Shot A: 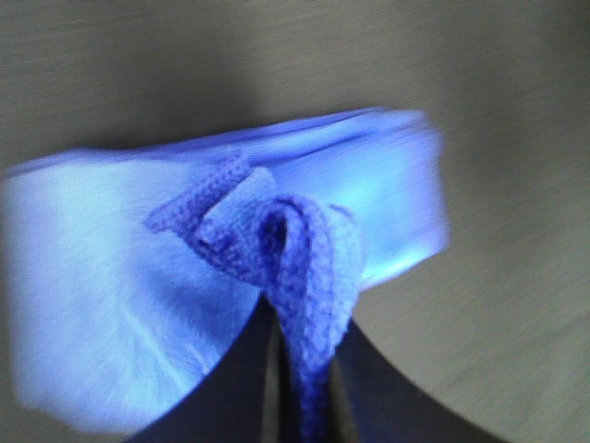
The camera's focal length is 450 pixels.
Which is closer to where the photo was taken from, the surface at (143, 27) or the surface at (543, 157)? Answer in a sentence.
Weighing the surface at (143, 27) against the surface at (543, 157) for camera distance, the nearer is the surface at (143, 27).
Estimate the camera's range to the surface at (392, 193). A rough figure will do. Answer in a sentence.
From the lens, the surface at (392, 193) is about 25 cm away.
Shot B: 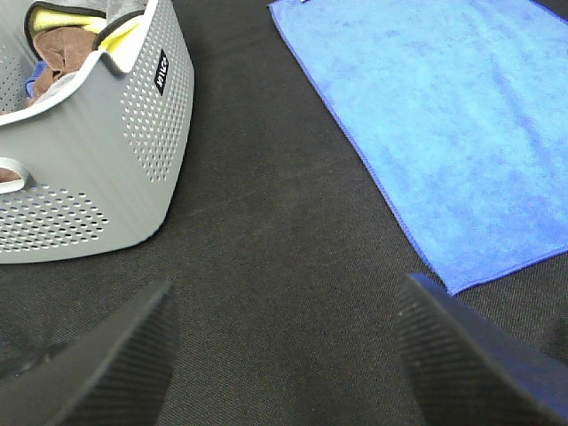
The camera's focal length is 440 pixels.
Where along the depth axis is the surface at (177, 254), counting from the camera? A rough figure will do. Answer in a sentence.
The depth of the surface at (177, 254) is 43 cm.
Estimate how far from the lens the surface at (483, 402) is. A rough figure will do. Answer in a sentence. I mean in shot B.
The surface at (483, 402) sits 7 cm from the camera.
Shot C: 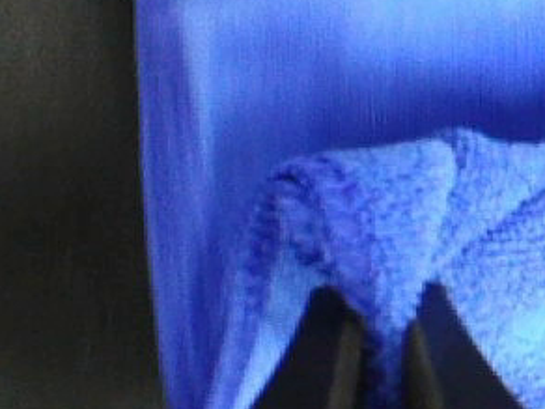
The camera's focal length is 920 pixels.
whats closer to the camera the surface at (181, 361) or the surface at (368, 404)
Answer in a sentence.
Depth-wise, of the surface at (181, 361) and the surface at (368, 404), the nearer is the surface at (368, 404).
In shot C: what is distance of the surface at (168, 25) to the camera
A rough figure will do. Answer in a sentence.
Along the camera's viewing axis, the surface at (168, 25) is 17 cm out.
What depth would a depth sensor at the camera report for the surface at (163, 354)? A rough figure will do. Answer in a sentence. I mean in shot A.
The z-distance from the camera to the surface at (163, 354) is 19 cm.
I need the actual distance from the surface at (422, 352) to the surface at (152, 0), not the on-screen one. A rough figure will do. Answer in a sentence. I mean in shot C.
The segment joining the surface at (422, 352) and the surface at (152, 0) has a length of 10 cm.
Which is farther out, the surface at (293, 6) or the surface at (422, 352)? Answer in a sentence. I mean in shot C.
As for the surface at (293, 6) and the surface at (422, 352), the farther away is the surface at (293, 6).
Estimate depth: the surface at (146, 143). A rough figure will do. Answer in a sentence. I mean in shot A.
The range from the camera to the surface at (146, 143) is 21 cm.
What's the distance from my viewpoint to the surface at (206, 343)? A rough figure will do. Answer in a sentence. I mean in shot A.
As far as I can tell, the surface at (206, 343) is 19 cm from the camera.
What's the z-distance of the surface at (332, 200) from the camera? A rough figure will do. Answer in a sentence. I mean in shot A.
In camera coordinates, the surface at (332, 200) has a depth of 23 cm.
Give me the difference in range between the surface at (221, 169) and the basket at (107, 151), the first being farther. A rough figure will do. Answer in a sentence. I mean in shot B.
Along the optical axis, the surface at (221, 169) is offset behind the basket at (107, 151) by 15 cm.
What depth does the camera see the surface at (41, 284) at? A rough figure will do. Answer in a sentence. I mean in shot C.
In camera coordinates, the surface at (41, 284) has a depth of 18 cm.
